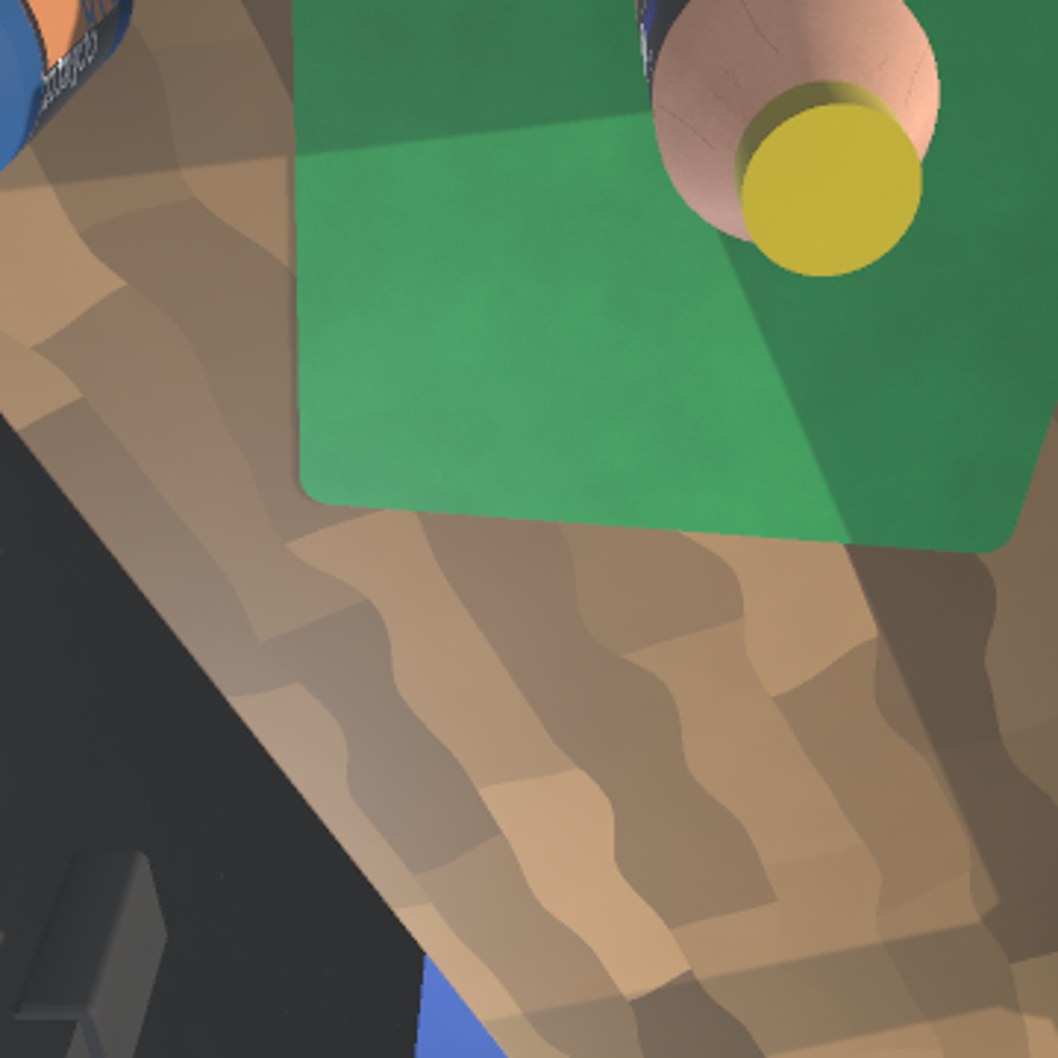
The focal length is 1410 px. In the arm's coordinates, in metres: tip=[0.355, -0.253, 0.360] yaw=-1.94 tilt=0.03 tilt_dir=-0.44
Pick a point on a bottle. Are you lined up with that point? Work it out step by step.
Bottle: at (794, 121)
Where the gripper would land: (602, 89)
Error right in the image ≈ 0.028 m
Error up in the image ≈ 0.036 m (measured in the arm's xy plane; from this camera angle, the point appears below the landing spot)
Image right, in the arm's axes = (cos(yaw), sin(yaw)) = (cos(-1.94), sin(-1.94)) = (-0.361, -0.933)
Image up, in the arm's axes = (-sin(yaw), cos(yaw)) = (0.933, -0.361)
Move = error right × image right + error up × image up = 0.028 × (-0.361, -0.933) + 0.036 × (0.933, -0.361) = (0.023, -0.039) m
Target = tip + move = (0.355, -0.253) + (0.023, -0.039) = (0.378, -0.292) m
Distance to move = √(0.023² + (-0.039)²) = 0.045 m
Lined up (within 0.02 m)? 0.045 ≥ 0.02, so no
